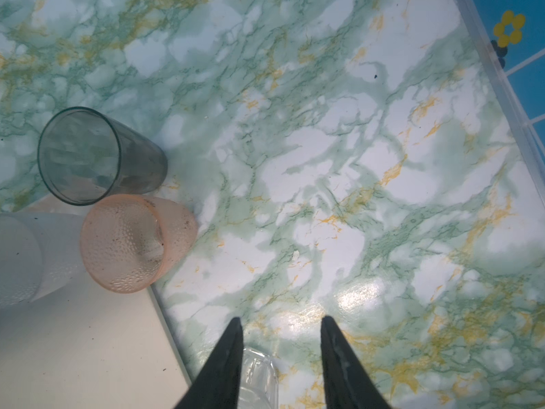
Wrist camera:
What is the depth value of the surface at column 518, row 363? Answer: About 22.2 centimetres
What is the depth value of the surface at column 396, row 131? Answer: About 22.6 centimetres
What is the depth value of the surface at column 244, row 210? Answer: About 25.1 centimetres
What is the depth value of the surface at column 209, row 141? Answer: About 25.2 centimetres
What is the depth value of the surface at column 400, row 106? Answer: About 22.5 centimetres
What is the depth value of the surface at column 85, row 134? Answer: About 21.6 centimetres
